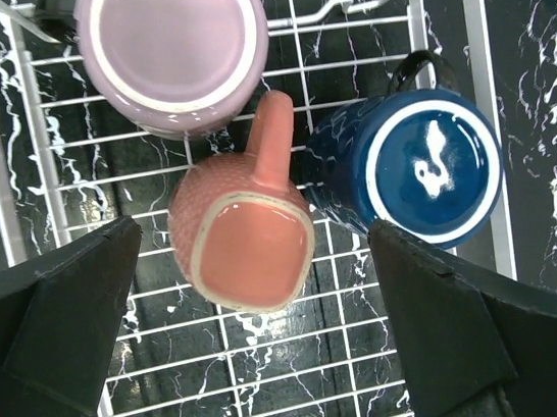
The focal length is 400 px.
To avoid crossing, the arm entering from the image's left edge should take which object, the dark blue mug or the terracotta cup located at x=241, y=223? The terracotta cup
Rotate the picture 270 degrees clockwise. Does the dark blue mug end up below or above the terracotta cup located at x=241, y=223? Above
